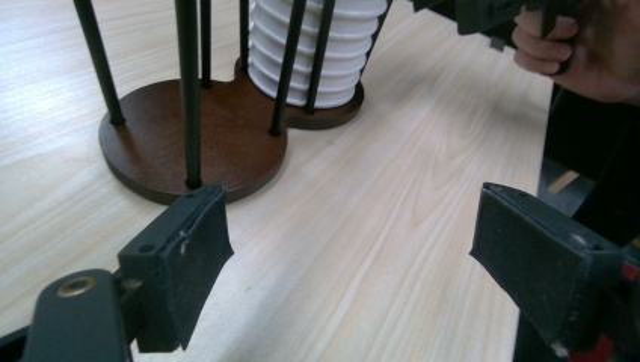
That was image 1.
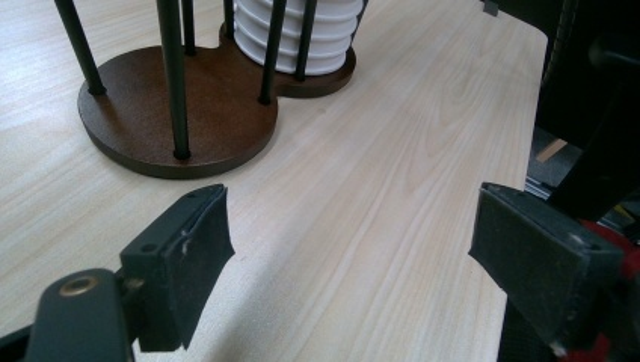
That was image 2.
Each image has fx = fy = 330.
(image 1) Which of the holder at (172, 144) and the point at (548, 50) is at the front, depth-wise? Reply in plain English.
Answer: The holder at (172, 144) is the nearer one.
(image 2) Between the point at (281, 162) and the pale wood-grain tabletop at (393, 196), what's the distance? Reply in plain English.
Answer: Looks like 7.0 centimetres.
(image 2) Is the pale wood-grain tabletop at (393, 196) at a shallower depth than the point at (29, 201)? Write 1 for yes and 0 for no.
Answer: 0
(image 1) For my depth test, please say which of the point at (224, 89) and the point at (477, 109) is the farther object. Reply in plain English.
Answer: The point at (477, 109) is further.
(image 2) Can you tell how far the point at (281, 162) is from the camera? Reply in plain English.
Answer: It's 19.3 centimetres away.
